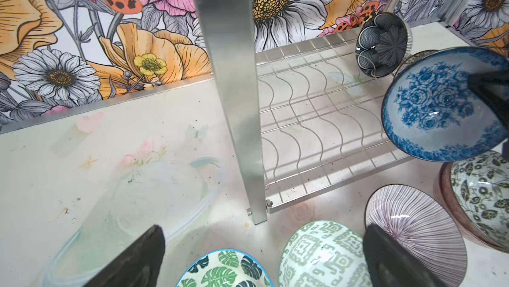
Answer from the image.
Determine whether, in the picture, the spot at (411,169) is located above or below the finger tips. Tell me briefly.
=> The spot at (411,169) appears above the finger tips in the picture.
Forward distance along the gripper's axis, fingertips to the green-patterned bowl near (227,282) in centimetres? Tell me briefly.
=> About 8.9 centimetres, forward only.
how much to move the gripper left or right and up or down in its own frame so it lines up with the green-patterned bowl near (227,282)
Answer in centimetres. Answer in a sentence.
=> The gripper should go 4.7 centimetres to the left and 20.5 centimetres down.
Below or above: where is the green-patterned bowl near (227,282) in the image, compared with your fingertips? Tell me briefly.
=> In the image, the green-patterned bowl near (227,282) is below the fingertips.
